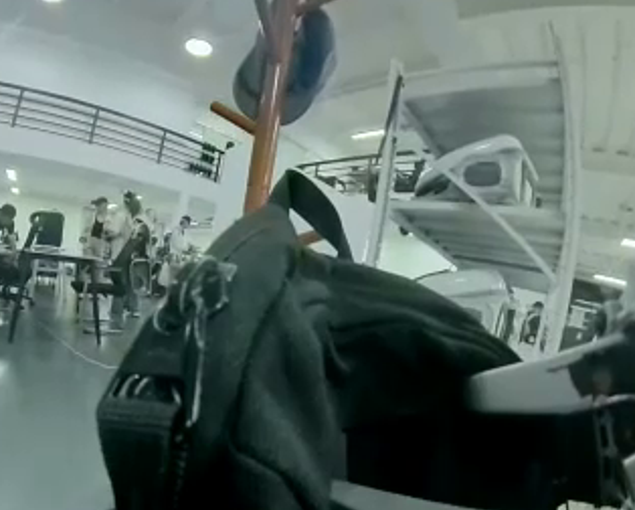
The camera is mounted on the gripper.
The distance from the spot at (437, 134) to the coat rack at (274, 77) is 1.15 meters.
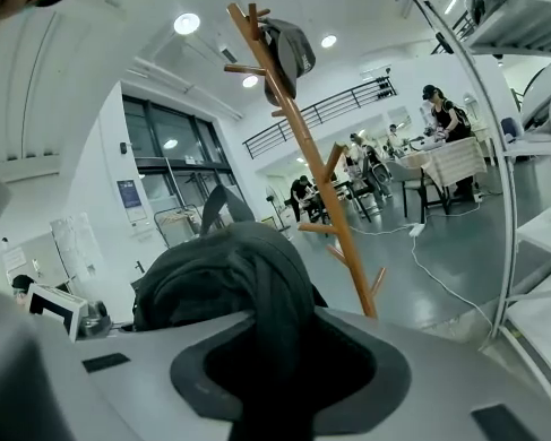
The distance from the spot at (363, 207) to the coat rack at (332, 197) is 2.28 meters.
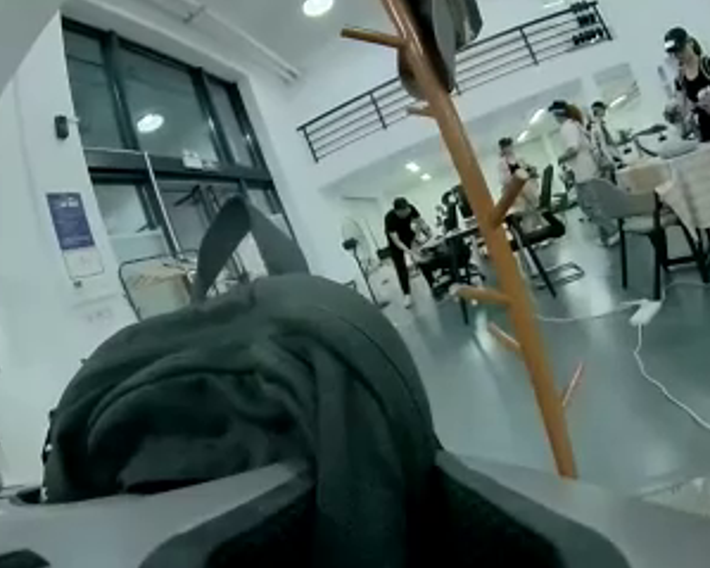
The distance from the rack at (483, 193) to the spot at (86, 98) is 4.45 meters.
